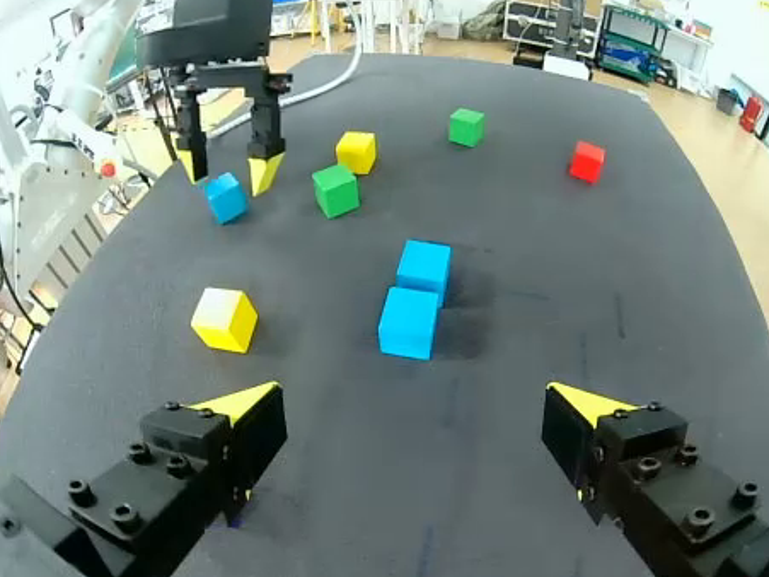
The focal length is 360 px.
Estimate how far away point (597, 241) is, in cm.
28.7
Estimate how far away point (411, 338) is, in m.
0.197
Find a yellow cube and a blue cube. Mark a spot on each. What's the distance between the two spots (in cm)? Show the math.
Yellow cube: at (224, 318), depth ≈ 19.1 cm
Blue cube: at (410, 313), depth ≈ 20.1 cm
Offset across the image ≈ 11.3 cm
Depth offset = 20.1 - 19.1 = 1.0 cm
Total distance = √(offset across the image² + depth offset²) = √(11.3² + 1.0²) = 11.3 cm
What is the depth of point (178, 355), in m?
0.202
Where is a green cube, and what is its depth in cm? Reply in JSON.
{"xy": [335, 181], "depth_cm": 28.2}
